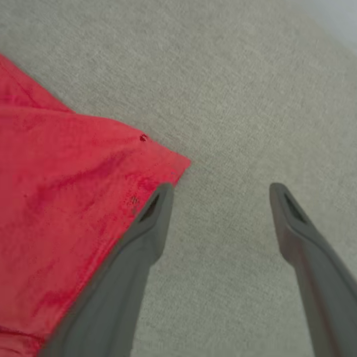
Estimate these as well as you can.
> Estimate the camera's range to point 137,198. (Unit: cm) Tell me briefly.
I'd say 19.5 centimeters.
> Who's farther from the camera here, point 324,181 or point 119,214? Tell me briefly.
point 324,181
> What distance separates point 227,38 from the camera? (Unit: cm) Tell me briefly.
About 22.0 centimeters from the camera.
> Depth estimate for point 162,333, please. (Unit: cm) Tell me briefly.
20.3 centimeters.
